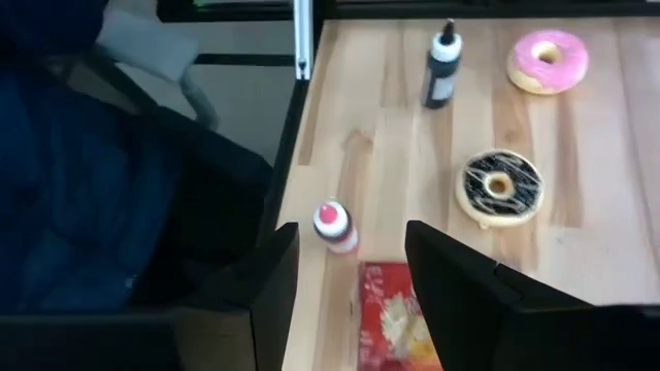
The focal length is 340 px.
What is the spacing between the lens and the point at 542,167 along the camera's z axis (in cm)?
35.9

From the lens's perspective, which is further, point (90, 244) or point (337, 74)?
point (90, 244)

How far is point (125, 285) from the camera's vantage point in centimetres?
57.7

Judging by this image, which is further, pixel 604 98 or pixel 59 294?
pixel 59 294

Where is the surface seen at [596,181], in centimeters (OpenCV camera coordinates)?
(27.8, -0.1, 34.4)

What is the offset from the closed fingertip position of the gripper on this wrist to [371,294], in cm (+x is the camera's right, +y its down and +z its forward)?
(3.1, 8.9, 21.5)

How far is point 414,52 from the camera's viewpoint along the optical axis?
445 millimetres

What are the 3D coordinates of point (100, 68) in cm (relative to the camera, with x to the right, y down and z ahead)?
(-46.0, -23.0, 66.7)

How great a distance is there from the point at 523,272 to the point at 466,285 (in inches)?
12.10

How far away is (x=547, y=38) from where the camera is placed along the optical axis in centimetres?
38.4

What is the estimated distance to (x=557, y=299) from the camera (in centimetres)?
6.1

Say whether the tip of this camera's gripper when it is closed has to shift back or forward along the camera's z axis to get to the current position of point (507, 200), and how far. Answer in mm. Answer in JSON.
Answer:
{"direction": "forward", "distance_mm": 216}

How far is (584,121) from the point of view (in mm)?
370

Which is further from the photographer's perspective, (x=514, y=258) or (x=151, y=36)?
(x=151, y=36)

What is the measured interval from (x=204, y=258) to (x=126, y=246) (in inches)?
5.23

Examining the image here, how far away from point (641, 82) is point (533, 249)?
23.9 cm

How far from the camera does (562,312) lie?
0.151 ft

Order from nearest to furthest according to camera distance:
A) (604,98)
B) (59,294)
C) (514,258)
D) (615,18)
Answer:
(514,258), (604,98), (615,18), (59,294)

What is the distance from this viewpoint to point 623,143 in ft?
1.160

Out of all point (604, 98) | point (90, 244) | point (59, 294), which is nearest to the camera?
point (604, 98)

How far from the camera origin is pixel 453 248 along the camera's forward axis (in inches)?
3.30

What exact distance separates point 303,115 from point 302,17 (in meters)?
0.127

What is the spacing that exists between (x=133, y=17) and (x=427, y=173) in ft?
2.067

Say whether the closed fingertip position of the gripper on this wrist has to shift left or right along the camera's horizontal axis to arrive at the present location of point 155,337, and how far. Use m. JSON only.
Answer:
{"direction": "left", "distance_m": 0.028}

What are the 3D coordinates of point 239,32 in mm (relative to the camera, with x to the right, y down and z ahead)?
(-142, -240, 532)

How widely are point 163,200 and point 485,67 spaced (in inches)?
22.85

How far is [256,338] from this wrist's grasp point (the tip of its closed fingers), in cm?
5.5
